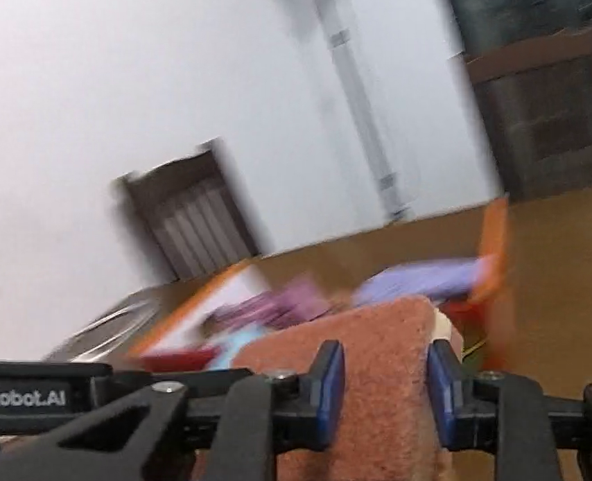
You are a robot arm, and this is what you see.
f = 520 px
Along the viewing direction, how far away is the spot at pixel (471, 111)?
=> 187.2 cm, roughly.
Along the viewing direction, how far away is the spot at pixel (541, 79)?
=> 118.8 cm, roughly.
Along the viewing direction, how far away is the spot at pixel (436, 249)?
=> 53.9 cm, roughly.
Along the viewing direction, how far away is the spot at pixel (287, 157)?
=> 179.2 cm, roughly.
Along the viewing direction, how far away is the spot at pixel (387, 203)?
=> 214.4 cm, roughly.
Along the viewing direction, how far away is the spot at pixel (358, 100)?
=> 198.6 cm, roughly.
